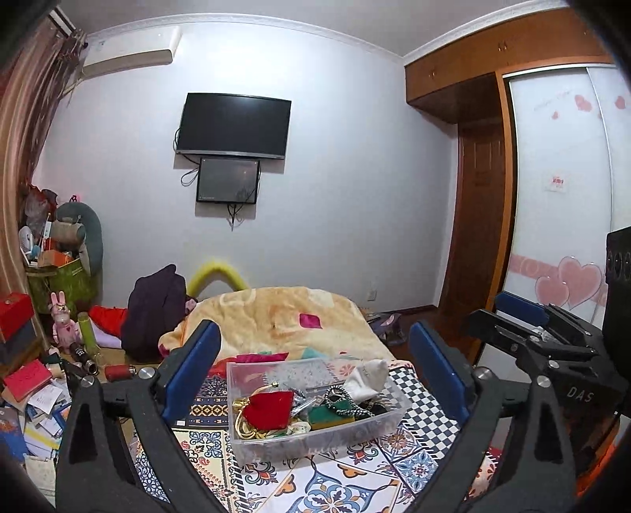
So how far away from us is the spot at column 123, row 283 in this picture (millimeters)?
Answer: ~1340 mm
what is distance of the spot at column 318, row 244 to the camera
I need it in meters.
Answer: ~1.821 m
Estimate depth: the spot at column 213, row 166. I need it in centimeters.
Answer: ~137.0 cm
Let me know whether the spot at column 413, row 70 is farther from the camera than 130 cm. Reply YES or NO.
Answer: YES
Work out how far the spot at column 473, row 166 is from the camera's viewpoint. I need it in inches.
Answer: ~74.7 in
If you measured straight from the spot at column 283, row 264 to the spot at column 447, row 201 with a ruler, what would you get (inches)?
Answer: ~70.9 in
